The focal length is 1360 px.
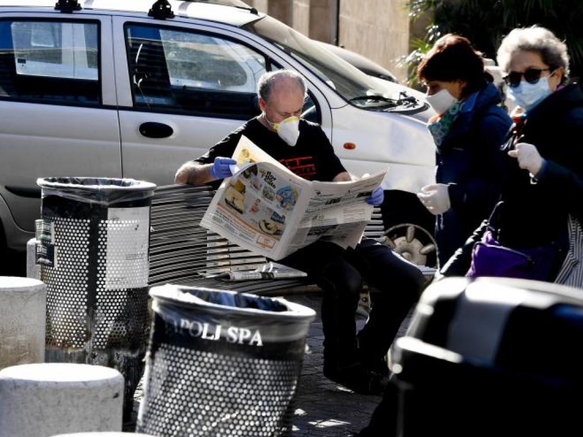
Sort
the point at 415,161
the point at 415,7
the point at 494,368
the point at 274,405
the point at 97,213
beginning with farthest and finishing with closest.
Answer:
the point at 415,7
the point at 415,161
the point at 97,213
the point at 274,405
the point at 494,368

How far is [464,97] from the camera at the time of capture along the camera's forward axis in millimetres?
5279

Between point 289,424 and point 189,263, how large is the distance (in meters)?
2.23

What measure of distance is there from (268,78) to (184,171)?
57 centimetres

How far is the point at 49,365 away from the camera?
14.7 ft

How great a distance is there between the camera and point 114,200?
5405mm

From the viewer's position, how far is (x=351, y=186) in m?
5.74

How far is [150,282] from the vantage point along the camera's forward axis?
6.15 metres

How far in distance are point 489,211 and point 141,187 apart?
1404mm

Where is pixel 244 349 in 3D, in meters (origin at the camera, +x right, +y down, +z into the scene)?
(-0.14, 0.38, 3.95)

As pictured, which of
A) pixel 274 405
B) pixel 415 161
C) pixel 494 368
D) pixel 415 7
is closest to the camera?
pixel 494 368

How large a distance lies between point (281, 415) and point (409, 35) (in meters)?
21.8

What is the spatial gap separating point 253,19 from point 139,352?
3641mm

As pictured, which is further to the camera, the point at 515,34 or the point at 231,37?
the point at 231,37

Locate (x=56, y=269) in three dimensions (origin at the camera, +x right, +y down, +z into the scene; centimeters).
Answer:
(-94, 20, 542)

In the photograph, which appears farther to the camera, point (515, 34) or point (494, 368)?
point (515, 34)

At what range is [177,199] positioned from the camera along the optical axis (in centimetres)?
619

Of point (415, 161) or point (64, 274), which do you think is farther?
point (415, 161)

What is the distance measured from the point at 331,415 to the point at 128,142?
3102 millimetres

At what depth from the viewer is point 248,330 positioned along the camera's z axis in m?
3.94

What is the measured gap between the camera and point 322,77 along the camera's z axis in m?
8.40

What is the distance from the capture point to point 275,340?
4.00 metres

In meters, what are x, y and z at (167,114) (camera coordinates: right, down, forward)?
(-0.77, -0.64, 8.37)
